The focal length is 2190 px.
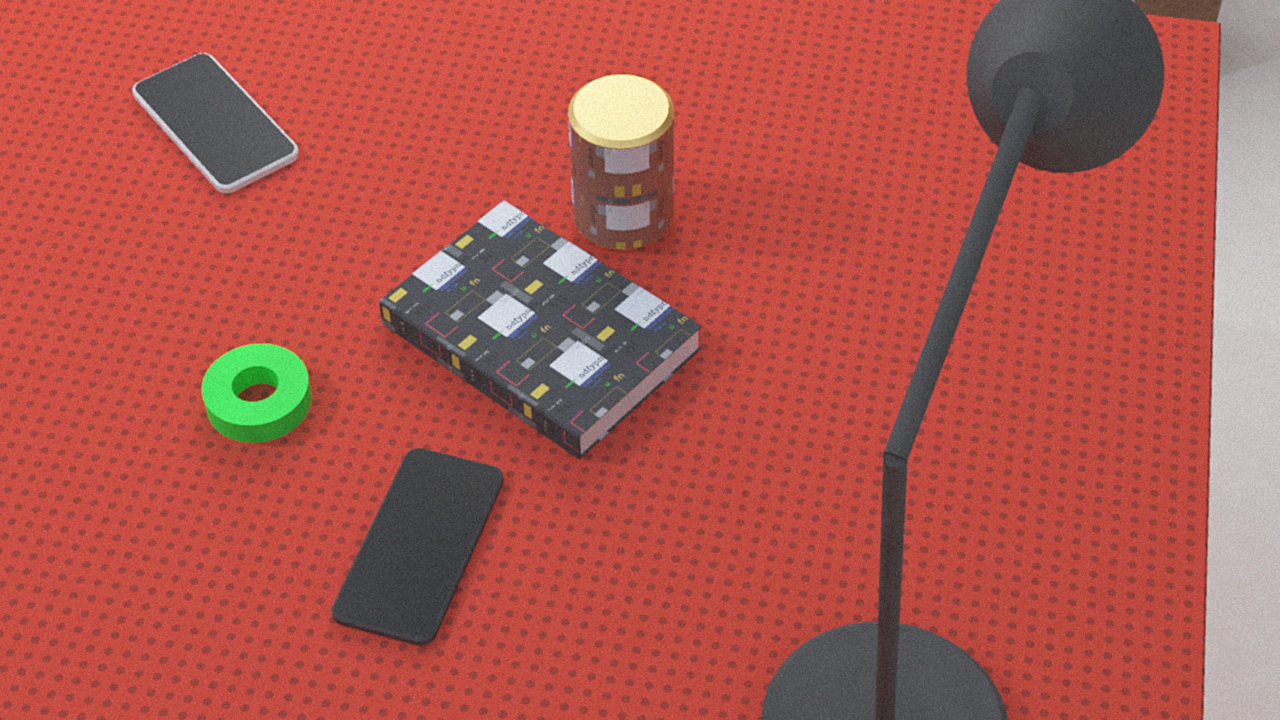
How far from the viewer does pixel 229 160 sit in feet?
5.388

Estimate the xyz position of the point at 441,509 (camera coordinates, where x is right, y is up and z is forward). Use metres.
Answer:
(-0.130, -0.098, 1.432)

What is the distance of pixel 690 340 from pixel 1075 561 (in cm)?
30.2

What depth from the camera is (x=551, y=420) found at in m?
1.460

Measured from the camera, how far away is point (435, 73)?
5.625ft

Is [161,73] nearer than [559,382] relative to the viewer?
No

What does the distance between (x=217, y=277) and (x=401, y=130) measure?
7.63 inches

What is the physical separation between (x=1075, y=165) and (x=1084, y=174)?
1.686 ft

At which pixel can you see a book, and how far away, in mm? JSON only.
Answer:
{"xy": [541, 328], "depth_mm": 1510}

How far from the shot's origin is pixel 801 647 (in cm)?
135.3

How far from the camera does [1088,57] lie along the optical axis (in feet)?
3.510

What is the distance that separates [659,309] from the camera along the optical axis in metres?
1.521

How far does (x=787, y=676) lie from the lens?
4.384ft

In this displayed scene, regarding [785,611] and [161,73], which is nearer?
[785,611]

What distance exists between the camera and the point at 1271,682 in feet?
7.135

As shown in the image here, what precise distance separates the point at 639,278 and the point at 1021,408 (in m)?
0.287

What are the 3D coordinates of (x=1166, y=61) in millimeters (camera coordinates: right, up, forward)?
(412, 234, 1717)

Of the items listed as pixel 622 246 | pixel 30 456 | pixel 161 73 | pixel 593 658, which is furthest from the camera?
pixel 161 73
